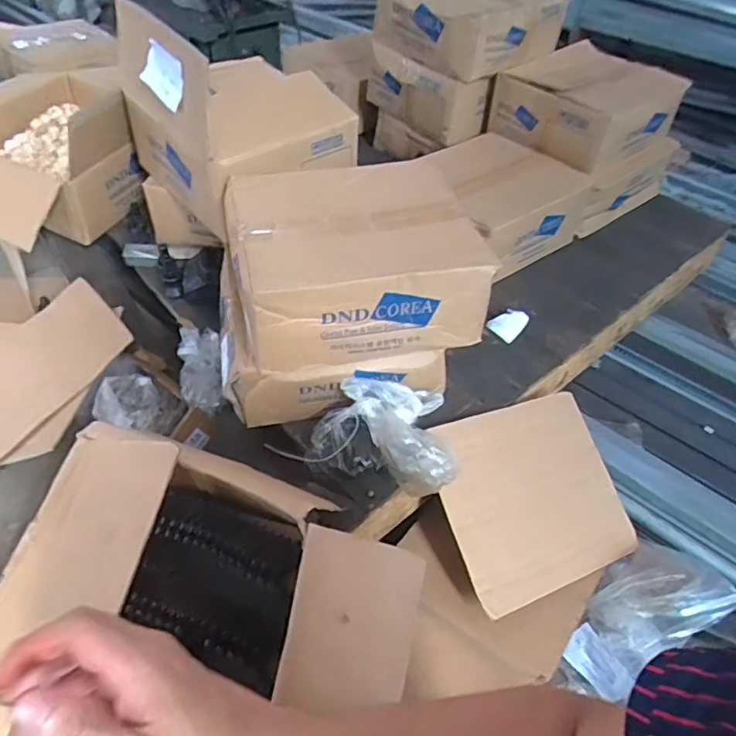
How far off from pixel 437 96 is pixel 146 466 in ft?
3.364

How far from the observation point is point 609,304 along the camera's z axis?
107.4 cm

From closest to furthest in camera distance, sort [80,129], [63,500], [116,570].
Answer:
[116,570], [63,500], [80,129]

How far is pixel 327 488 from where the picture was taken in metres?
0.780

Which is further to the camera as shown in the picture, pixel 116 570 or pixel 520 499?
pixel 520 499

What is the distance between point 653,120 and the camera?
1234mm

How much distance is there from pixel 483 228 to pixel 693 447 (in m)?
0.545

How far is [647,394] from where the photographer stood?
3.607 feet

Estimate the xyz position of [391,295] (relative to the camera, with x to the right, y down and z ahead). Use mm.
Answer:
(29, -89, 704)

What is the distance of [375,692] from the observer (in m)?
0.576

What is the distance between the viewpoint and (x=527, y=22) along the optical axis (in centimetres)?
123.6

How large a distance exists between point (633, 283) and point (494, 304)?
27.7cm

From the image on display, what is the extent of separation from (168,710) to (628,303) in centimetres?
102.9

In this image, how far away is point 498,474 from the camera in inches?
33.14

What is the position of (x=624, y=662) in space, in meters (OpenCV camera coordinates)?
(0.327, 0.376, 0.728)

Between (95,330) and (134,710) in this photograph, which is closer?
(134,710)

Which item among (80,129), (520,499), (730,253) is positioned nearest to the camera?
(520,499)

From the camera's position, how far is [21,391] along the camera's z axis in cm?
95.6

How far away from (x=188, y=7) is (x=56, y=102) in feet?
2.610

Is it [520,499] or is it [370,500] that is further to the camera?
[520,499]

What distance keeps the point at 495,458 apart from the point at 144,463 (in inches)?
19.13

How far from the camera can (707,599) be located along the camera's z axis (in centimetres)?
76.0

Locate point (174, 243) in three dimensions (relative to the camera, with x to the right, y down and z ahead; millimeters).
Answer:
(-372, -238, 1095)
